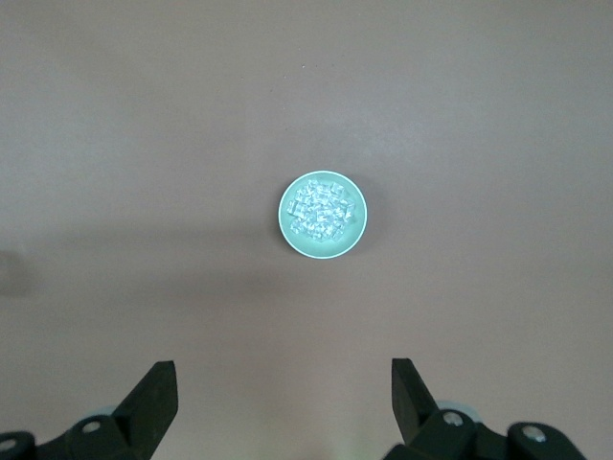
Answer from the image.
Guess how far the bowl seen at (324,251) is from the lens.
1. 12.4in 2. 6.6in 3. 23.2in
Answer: 3
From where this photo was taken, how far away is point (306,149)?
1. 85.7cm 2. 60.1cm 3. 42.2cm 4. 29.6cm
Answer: 2
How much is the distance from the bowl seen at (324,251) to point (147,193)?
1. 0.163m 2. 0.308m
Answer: 2
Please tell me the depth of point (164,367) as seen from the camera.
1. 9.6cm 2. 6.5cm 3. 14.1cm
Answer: 3
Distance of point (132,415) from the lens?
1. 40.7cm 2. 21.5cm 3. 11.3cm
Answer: 3
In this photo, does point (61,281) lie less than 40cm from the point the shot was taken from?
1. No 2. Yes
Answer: 1
